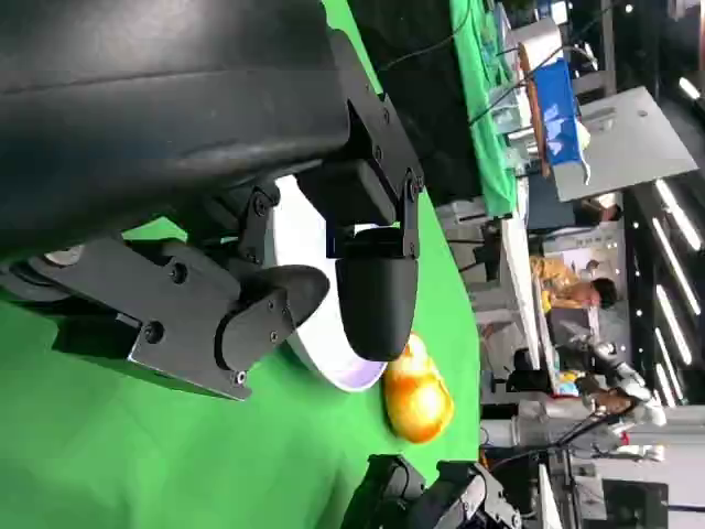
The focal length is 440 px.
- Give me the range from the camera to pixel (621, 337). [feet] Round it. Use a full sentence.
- Pixel (621, 337) is at a depth of 16 ft.
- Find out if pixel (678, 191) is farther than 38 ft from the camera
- No.
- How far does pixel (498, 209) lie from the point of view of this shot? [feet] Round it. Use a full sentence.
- Along the camera's viewing axis, pixel (498, 209) is 3 ft out.
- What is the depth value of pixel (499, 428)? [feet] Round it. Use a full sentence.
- Relative to the camera, pixel (499, 428) sits at a depth of 9 ft.
